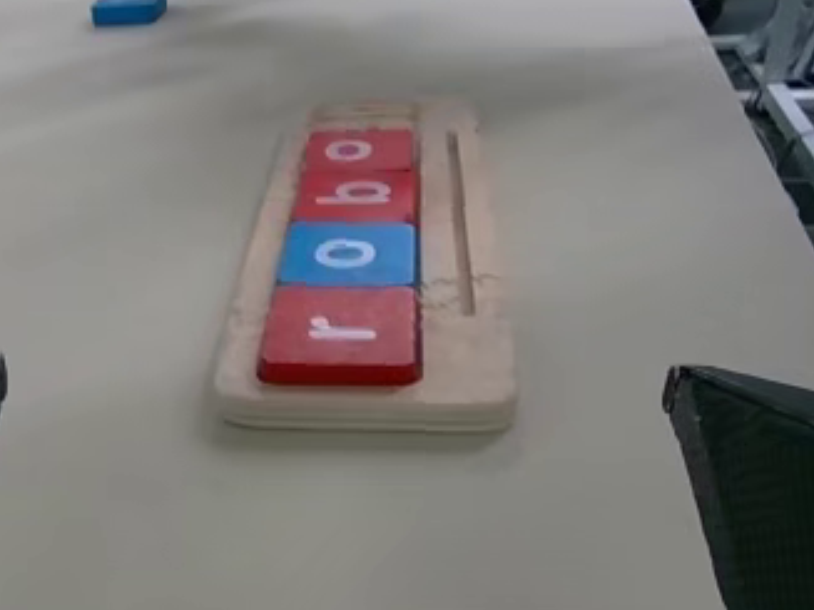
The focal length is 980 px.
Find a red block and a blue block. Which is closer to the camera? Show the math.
Red block: at (329, 337), depth ~ 20.0 cm
Blue block: at (324, 252), depth ~ 23.1 cm
Comparison: 20.0 < 23.1
Answer: red block
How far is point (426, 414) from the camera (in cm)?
18.7
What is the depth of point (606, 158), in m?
0.286
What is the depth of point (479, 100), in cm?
32.9
